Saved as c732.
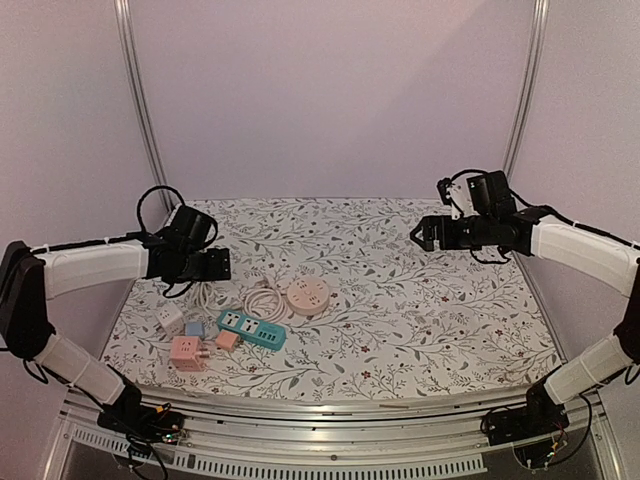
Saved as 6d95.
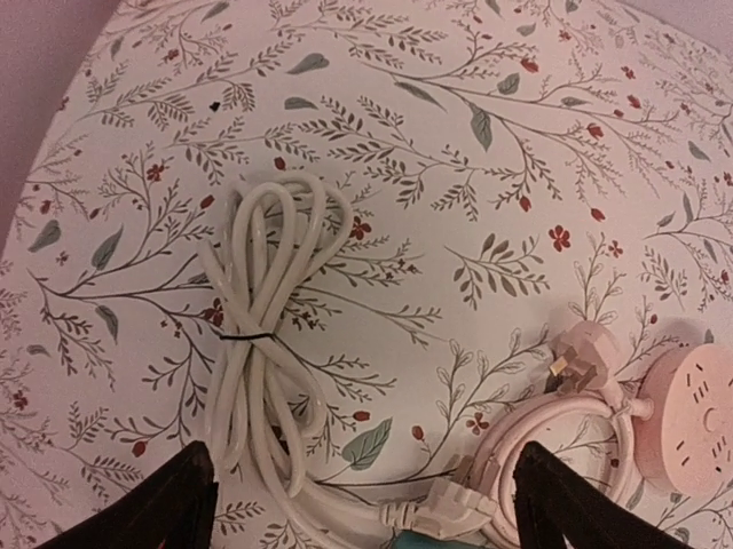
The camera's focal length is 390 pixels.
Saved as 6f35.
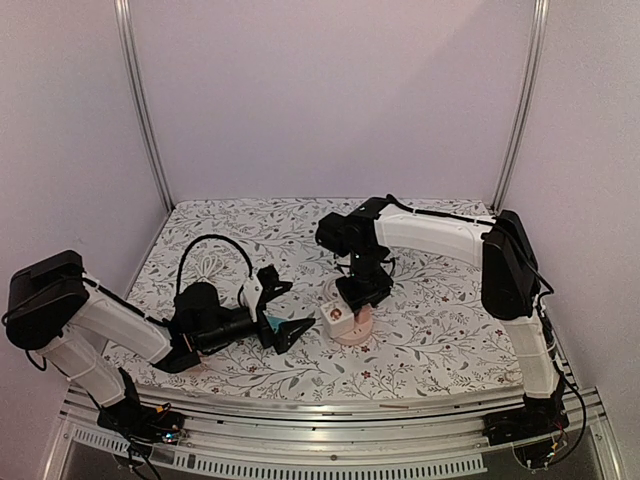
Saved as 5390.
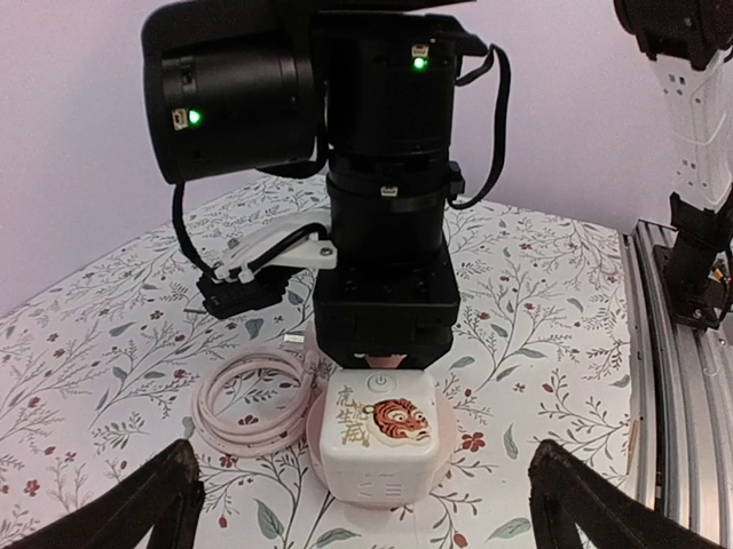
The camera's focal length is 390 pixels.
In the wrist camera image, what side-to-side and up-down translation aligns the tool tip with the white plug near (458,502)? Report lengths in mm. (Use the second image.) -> 43 millimetres right and 74 millimetres down.
